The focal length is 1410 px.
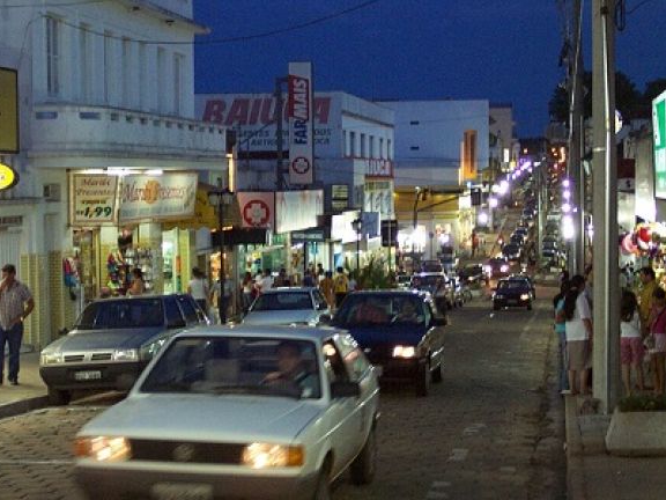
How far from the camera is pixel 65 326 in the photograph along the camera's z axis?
3076 centimetres

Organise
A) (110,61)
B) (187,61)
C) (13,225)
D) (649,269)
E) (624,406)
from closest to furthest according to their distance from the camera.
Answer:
(624,406)
(649,269)
(13,225)
(110,61)
(187,61)

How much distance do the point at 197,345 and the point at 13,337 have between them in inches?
453

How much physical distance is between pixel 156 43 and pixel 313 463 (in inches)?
1113

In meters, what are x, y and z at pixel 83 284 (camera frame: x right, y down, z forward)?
(-5.75, 0.79, 32.59)

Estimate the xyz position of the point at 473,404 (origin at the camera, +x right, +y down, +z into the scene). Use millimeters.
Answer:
(2040, 2242, 20573)

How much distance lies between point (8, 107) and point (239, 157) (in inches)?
1685

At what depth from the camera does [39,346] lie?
29.2 m

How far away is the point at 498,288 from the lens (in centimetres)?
5618

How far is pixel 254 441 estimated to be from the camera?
31.7 feet

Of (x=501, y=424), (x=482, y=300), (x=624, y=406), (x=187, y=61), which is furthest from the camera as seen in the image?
(x=482, y=300)

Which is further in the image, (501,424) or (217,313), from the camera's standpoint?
(217,313)

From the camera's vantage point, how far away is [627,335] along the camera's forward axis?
19.2 metres

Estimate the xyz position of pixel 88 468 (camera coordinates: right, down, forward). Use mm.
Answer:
(-1690, 1507, 9761)

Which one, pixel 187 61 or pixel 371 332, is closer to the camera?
pixel 371 332

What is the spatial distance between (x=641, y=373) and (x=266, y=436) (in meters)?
11.2

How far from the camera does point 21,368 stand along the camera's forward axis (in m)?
25.2

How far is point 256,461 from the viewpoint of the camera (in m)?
9.63

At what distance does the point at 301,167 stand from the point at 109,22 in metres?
23.9

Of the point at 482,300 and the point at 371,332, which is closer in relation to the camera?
the point at 371,332

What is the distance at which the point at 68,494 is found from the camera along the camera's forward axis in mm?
12387

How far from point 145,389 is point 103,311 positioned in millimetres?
10987

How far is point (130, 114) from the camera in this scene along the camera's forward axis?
3128cm
